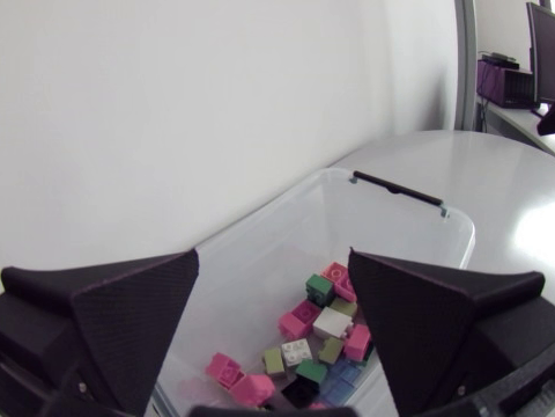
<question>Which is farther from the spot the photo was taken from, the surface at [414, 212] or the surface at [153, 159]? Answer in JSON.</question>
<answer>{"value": "surface at [153, 159]"}</answer>
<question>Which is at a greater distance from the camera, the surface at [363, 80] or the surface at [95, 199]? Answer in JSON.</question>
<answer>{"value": "surface at [363, 80]"}</answer>
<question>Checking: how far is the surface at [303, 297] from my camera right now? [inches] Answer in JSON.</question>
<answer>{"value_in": 13.5}</answer>
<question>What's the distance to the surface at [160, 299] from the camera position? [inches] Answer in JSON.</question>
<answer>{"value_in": 2.9}</answer>
